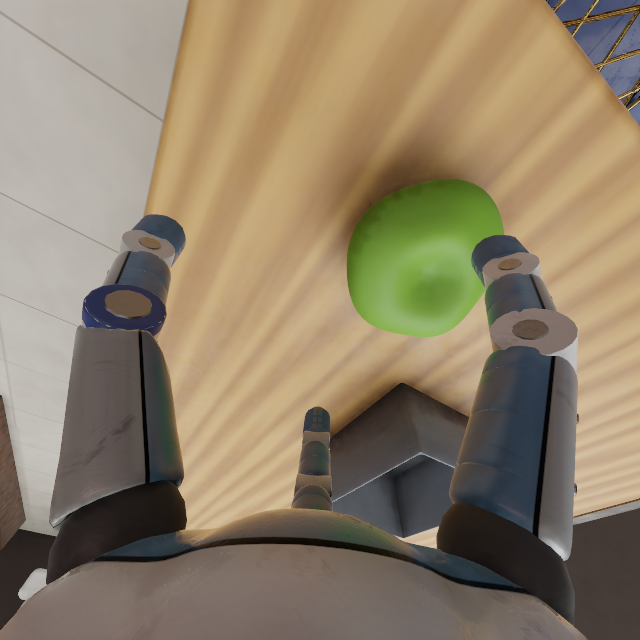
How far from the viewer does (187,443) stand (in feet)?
1.59

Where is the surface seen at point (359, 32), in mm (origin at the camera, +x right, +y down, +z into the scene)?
(26, -191, 169)

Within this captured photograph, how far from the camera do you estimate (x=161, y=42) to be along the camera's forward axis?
75.8cm

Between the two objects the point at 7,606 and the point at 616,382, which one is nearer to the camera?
the point at 616,382

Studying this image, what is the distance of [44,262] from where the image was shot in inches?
47.30

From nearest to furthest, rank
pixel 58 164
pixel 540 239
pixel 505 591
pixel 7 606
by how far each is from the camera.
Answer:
pixel 505 591, pixel 540 239, pixel 58 164, pixel 7 606

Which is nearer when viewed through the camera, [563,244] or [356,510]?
[563,244]

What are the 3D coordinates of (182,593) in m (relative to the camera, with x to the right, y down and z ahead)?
(-0.013, 0.026, 0.024)

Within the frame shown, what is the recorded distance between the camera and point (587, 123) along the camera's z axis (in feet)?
0.62

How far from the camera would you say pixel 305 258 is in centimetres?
26.1

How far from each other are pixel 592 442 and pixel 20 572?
6.45 m

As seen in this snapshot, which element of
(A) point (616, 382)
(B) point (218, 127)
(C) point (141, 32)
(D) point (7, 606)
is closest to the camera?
(B) point (218, 127)

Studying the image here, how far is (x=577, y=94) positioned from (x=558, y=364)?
0.808 feet

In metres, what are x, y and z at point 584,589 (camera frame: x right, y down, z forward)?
(1.695, 1.727, 1.630)

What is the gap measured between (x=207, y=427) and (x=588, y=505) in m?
0.81

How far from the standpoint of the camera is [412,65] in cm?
17.6

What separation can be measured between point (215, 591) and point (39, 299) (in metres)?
1.96

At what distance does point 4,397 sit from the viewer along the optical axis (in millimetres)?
1852

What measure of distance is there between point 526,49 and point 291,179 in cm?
18.0

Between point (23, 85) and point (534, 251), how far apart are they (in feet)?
4.89

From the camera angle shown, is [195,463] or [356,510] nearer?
[356,510]

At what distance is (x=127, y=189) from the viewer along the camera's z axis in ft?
3.27

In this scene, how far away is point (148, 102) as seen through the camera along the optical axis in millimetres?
840
